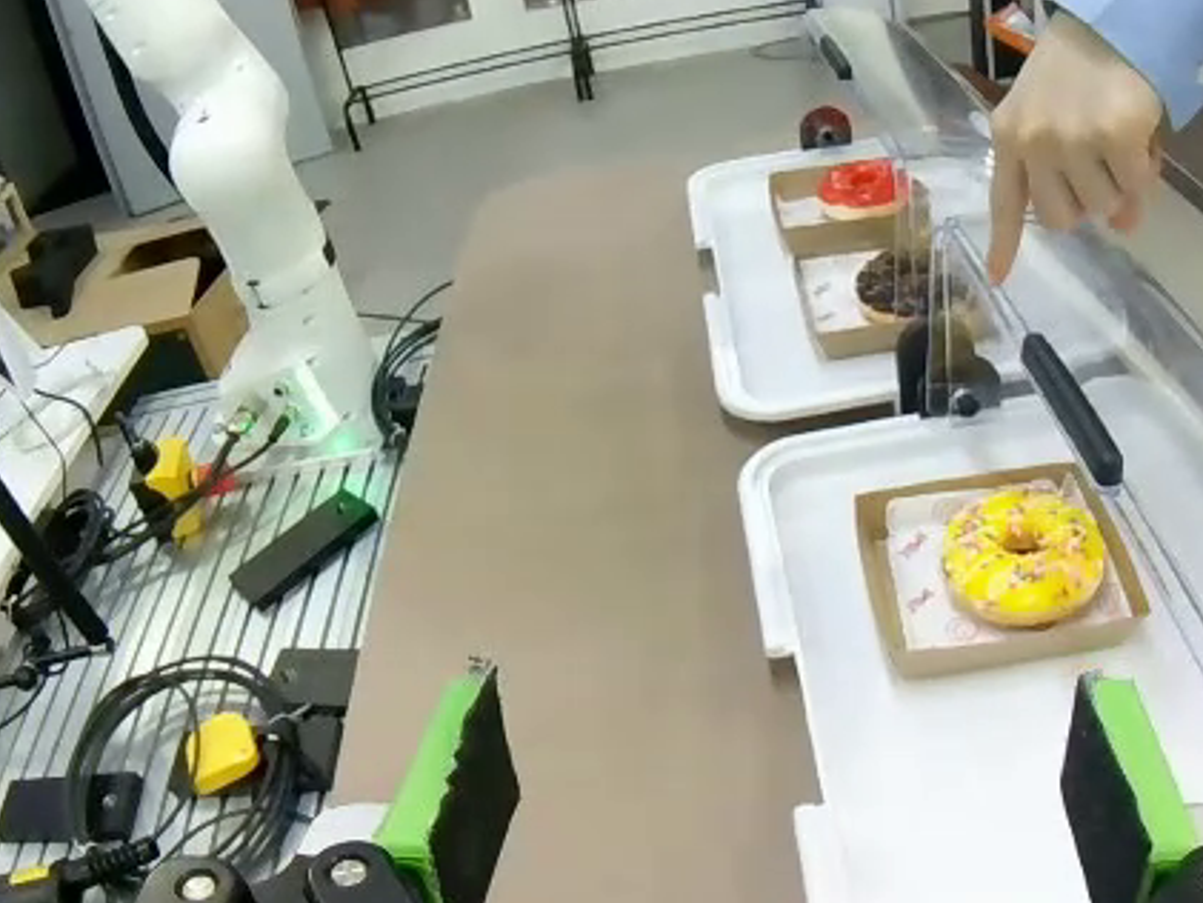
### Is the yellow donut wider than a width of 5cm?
yes

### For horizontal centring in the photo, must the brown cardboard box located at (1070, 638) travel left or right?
left

